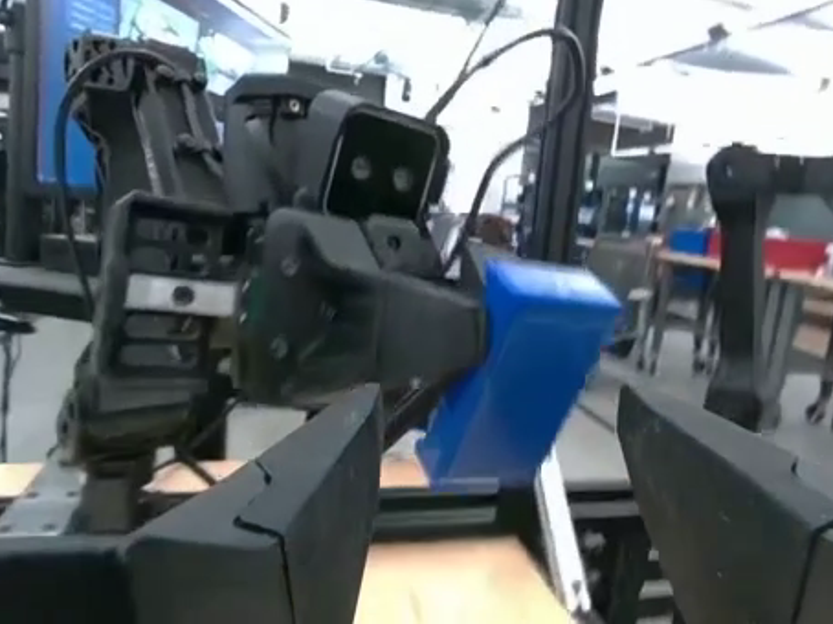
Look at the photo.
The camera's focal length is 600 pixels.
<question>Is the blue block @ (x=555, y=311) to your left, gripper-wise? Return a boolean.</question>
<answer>false</answer>
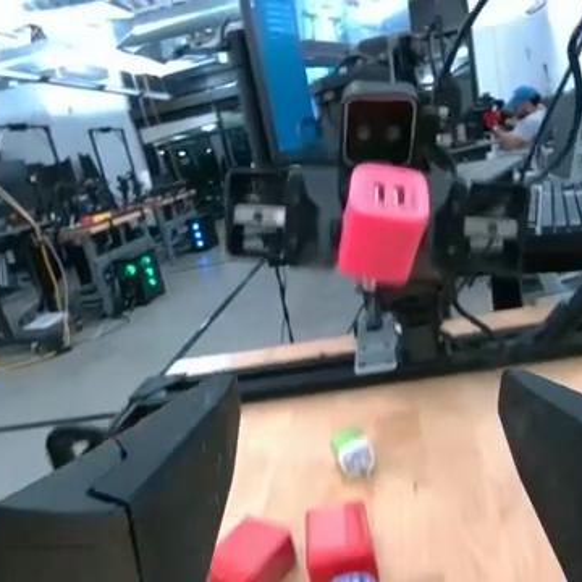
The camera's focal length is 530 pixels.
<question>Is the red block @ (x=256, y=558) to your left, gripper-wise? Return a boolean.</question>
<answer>true</answer>
